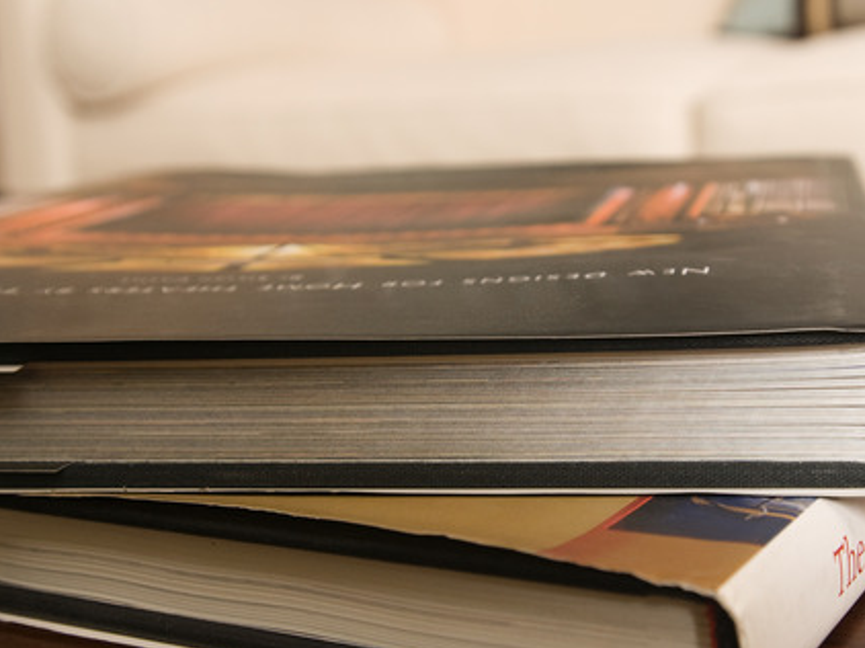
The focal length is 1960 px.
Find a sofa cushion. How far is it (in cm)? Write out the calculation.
Pixel: (423, 107)
Endpoints: (78, 138), (779, 46)
Apparent size = √((779 − 78)² + (138 − 46)²) = 707 px
Physical size ≈ 80.2 cm
Distance from the camera = focal length × physical size ÷ apparent size = 1960 × 80.2 ÷ 707 = 222.3 cm
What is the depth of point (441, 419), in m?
1.035
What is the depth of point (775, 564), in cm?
99.3
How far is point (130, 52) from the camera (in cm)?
235.1
